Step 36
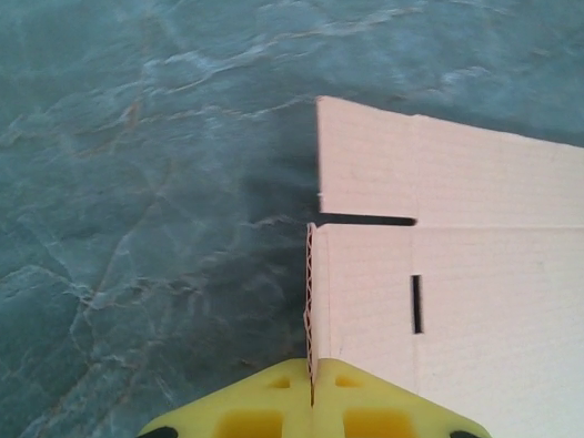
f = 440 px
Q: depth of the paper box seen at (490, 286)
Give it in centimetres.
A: 16.8
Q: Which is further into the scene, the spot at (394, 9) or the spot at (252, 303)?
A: spot at (394, 9)
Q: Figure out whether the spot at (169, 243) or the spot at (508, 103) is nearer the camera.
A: spot at (169, 243)
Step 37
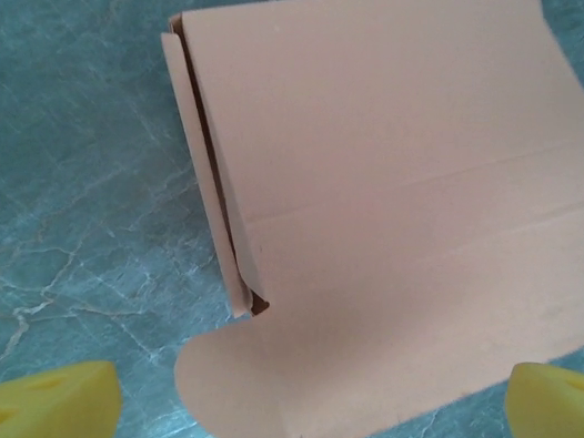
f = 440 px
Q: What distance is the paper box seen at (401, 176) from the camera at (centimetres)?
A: 14.1
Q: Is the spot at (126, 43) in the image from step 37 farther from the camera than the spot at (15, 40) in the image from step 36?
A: Yes
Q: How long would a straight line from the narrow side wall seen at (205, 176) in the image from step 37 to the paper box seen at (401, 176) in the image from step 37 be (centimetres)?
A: 8.5
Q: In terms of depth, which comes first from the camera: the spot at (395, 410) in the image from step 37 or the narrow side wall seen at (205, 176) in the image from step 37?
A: spot at (395, 410) in the image from step 37
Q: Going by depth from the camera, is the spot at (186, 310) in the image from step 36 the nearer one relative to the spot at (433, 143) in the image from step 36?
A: Yes
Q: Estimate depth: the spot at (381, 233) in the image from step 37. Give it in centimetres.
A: 13.4
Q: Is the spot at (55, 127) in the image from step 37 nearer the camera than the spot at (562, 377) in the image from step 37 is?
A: No
